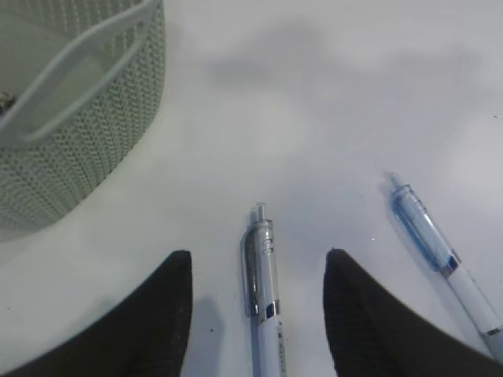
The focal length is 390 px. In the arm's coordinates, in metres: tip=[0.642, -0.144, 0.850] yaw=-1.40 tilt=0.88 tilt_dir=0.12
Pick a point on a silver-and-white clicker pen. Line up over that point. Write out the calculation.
Silver-and-white clicker pen: at (262, 298)
Going straight down, the gripper lands at: (246, 319)
Error right in the picture ≈ 0.008 m
Error up in the picture ≈ 0.009 m
Picture right, in the arm's axes = (cos(yaw), sin(yaw)) = (cos(-1.40), sin(-1.40)) = (0.170, -0.985)
Picture up, in the arm's axes = (-sin(yaw), cos(yaw)) = (0.985, 0.170)
Move = error right × picture right + error up × picture up = 0.008 × (0.170, -0.985) + 0.009 × (0.985, 0.170) = (0.010, -0.006) m
New position = tip + move = (0.642, -0.144) + (0.010, -0.006) = (0.652, -0.150) m
Distance to move = √(0.010² + (-0.006)²) = 0.012 m
Already lined up (within 0.02 m)? 0.012 < 0.02, so yes
